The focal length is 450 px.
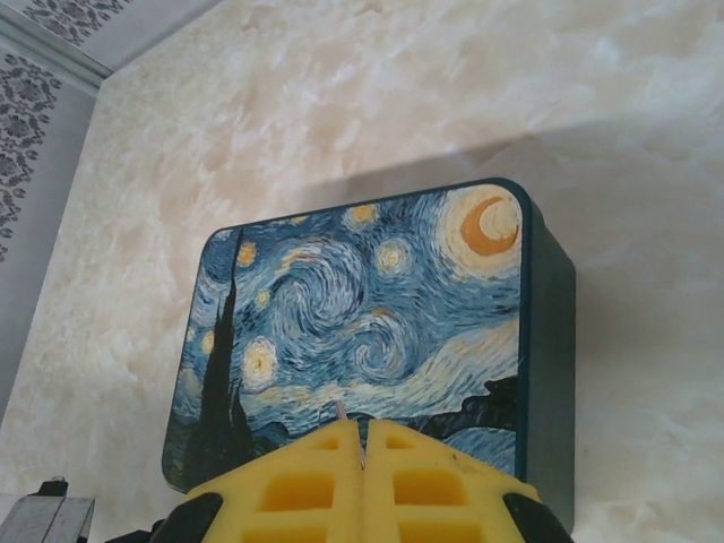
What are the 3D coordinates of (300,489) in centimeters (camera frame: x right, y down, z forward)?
(-1.0, 3.4, 7.2)

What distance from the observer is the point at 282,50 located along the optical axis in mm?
386

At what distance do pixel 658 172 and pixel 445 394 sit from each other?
138 millimetres

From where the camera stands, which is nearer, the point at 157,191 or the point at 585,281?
the point at 585,281

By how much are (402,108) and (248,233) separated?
0.14 metres

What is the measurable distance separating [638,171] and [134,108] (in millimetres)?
573

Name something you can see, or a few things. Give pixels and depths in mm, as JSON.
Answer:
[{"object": "key", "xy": [341, 411], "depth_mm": 160}]

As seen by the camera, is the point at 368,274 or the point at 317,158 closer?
the point at 368,274

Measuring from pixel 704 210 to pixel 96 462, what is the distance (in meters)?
0.47

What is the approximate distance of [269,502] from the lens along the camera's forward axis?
0.07 meters

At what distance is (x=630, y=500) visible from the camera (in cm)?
16.4

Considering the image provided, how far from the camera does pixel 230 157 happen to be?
1.280 feet

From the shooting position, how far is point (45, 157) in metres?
0.64

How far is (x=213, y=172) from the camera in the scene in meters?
0.40

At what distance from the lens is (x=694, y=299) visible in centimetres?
16.9

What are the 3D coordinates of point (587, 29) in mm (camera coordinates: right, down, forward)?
(114, -125, 223)

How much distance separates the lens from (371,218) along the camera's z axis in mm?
174

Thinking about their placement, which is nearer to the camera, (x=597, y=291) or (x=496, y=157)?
(x=597, y=291)
